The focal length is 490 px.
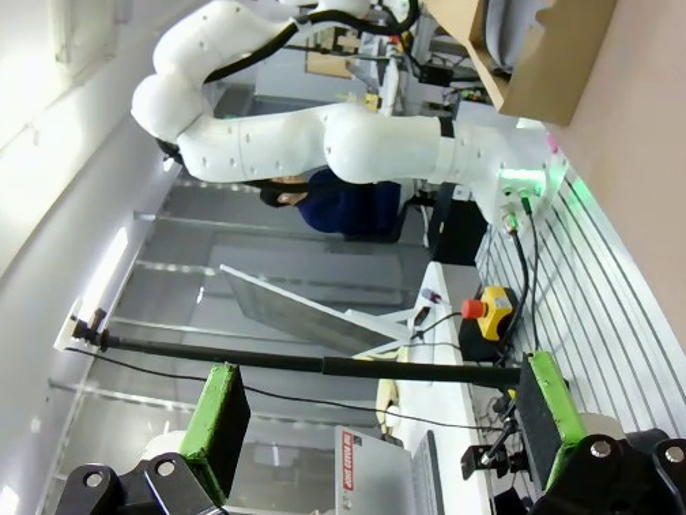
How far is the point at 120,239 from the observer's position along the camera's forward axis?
10.578 ft

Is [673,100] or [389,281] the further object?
[389,281]

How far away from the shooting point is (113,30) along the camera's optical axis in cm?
270.2

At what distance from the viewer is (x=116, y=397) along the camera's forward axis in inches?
110.33

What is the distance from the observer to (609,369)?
1.907 ft

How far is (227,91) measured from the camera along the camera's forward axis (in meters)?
5.251

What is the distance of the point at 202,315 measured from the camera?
137.36 inches

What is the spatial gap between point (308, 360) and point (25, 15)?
2.229 meters

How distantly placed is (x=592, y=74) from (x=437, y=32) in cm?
178.5

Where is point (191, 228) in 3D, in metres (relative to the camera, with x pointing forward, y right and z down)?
(4.060, -1.283, -0.243)

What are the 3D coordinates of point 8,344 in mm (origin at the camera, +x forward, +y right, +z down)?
(2081, -1686, 446)

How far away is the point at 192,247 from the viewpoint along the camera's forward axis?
12.842 feet

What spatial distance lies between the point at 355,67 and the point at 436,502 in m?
2.471

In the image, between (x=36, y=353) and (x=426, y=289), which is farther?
(x=36, y=353)

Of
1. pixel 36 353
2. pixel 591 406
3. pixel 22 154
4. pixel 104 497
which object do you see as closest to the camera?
pixel 104 497

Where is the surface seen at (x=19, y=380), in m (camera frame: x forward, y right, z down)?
(2.179, -1.709, 0.661)

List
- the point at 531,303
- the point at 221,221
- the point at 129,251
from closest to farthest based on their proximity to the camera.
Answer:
1. the point at 531,303
2. the point at 129,251
3. the point at 221,221

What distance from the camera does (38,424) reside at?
234.5 cm

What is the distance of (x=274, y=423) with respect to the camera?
2871 mm

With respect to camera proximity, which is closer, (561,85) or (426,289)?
(561,85)

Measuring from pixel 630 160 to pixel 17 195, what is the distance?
2.479m

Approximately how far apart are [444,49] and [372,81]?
607mm

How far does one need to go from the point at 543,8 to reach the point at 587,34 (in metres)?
0.056
